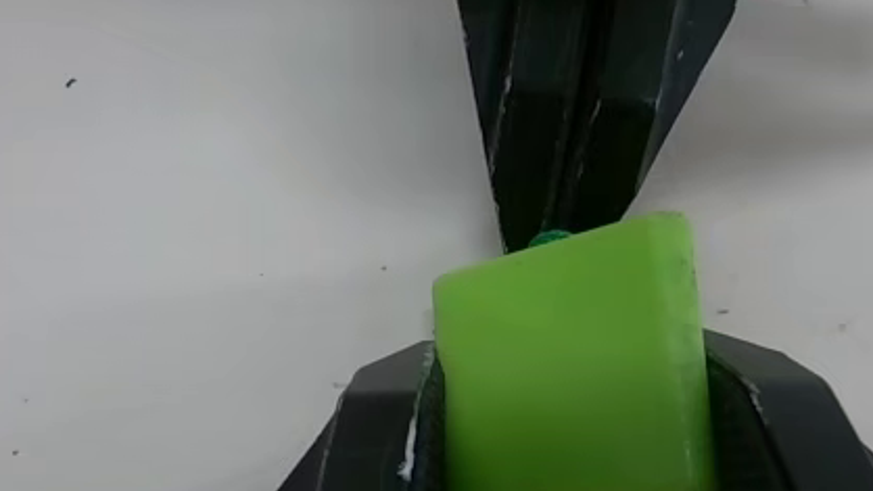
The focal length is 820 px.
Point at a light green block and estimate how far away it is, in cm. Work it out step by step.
Location: (571, 339)
Edge pixels: (444, 376), (702, 355)
Size in pixels = √((702 − 444)² + (376 − 355)²) = 259 px
Real size ≈ 2.7 cm
Distance from the camera = focal length × real size ÷ size in pixels = 820 × 2.7 ÷ 259 = 8.5 cm
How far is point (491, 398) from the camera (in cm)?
8.5
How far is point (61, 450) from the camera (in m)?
0.10
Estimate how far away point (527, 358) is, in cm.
8.4
